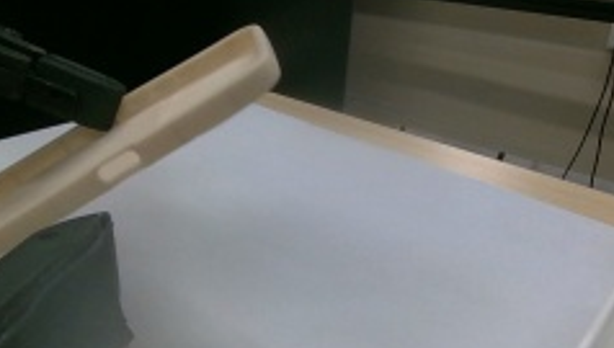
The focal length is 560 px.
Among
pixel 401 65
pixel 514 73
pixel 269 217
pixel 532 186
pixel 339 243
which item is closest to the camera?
pixel 339 243

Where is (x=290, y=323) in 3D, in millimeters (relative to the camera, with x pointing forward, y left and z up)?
(315, 9, -85)

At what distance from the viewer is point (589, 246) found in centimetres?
38.3

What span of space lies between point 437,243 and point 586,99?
48.38 inches

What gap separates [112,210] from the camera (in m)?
0.438

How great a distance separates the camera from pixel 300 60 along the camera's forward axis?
5.212 ft

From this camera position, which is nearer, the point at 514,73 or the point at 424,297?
the point at 424,297

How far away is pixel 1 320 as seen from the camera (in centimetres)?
6.3

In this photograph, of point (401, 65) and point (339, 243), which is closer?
point (339, 243)

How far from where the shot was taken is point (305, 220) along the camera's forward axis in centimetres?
42.3

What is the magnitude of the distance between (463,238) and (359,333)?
12.7cm

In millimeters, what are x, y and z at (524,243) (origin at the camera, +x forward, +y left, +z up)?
(389, -154, -49)

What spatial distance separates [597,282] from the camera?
345mm

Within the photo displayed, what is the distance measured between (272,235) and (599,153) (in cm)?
131.1

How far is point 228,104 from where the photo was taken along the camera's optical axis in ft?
0.701

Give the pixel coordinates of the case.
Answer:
(114,143)

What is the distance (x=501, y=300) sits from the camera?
0.332m

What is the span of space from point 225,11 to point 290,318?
1532 mm
